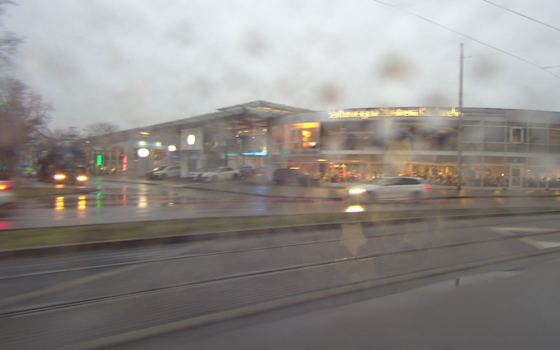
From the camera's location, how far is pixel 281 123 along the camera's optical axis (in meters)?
39.6

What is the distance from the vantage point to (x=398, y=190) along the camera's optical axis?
60.2 ft

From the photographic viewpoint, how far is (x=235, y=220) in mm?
8487

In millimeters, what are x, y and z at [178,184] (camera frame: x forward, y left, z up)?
(32549, 9286, -821)

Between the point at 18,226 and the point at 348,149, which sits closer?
the point at 18,226

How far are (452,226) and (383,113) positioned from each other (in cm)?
2467

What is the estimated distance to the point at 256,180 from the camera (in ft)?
118

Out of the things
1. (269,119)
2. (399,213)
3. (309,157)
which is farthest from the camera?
(309,157)

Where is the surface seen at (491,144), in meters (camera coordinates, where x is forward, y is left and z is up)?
(30.50, -19.24, 2.68)

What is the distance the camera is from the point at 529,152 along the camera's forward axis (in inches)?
1225

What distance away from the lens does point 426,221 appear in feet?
31.7

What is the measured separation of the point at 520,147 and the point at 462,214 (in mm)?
26193

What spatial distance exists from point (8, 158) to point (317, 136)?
61497 millimetres

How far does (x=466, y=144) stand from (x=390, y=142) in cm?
689

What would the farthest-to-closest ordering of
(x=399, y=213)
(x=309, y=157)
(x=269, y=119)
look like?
(x=309, y=157) > (x=269, y=119) > (x=399, y=213)

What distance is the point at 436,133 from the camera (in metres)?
30.8

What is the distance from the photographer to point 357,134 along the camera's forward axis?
1282 inches

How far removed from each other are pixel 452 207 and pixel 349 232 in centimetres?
685

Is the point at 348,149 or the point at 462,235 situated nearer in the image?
the point at 462,235

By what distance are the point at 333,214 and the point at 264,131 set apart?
30.8 meters

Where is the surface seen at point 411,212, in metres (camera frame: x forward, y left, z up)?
(10.81, -4.19, -1.15)

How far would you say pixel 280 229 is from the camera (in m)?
8.12

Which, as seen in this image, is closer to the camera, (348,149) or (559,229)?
(559,229)
